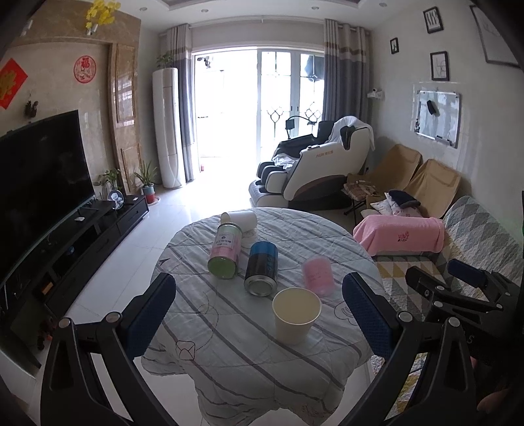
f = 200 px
Prompt: I'd like to know the distance between the white cup located at (239, 221) and the pink-and-green can located at (224, 251). (Unit: inches)
Response: around 5.5 inches

Prompt: Find which of the round cloth-covered table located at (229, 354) and the pink-and-green can located at (224, 251) lies farther from the camera.
Response: the pink-and-green can

Prompt: From this vantage point, how far off is the blue-and-black can located at (262, 269) (inches)?
Response: around 14.9 inches

Prompt: Which is farther from the spot the photo was taken from, the pink translucent cup located at (318, 276) or the cream paper cup located at (296, 315)?
Response: the pink translucent cup

